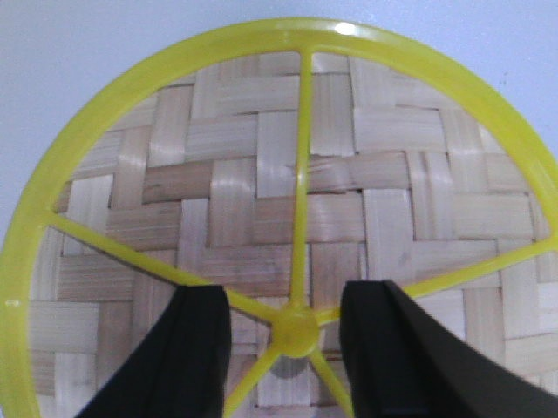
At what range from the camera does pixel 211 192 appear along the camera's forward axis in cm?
14.1

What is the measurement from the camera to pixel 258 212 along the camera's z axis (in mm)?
137

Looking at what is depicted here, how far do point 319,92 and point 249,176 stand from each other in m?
0.039

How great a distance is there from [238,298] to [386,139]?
2.85 inches

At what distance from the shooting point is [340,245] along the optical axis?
138 mm

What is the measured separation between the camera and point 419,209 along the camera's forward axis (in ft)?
0.467

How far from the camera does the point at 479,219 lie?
0.477ft

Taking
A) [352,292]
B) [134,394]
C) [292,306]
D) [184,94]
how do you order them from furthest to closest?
[184,94], [292,306], [352,292], [134,394]

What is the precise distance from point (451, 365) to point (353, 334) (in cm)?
2.7

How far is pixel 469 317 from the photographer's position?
0.140 m

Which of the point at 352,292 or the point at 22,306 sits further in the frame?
the point at 22,306

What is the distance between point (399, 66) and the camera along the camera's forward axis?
0.157 metres

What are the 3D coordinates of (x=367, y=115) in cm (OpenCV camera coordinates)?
(3.2, -2.9, 14.9)

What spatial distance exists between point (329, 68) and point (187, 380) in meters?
0.115

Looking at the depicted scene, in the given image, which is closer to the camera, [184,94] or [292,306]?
[292,306]

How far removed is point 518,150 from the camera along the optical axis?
15.5cm

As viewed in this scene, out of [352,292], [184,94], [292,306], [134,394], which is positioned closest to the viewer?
[134,394]

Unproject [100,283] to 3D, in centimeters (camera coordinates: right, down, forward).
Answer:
(-5.7, 2.8, 14.1)

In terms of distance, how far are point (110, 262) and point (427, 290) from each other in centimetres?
10.3

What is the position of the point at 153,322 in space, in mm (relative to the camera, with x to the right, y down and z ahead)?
(-38, 39, 135)

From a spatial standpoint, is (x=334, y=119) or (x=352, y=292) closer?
(x=352, y=292)

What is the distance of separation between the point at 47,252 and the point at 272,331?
0.082m

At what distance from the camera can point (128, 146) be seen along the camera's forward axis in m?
0.151
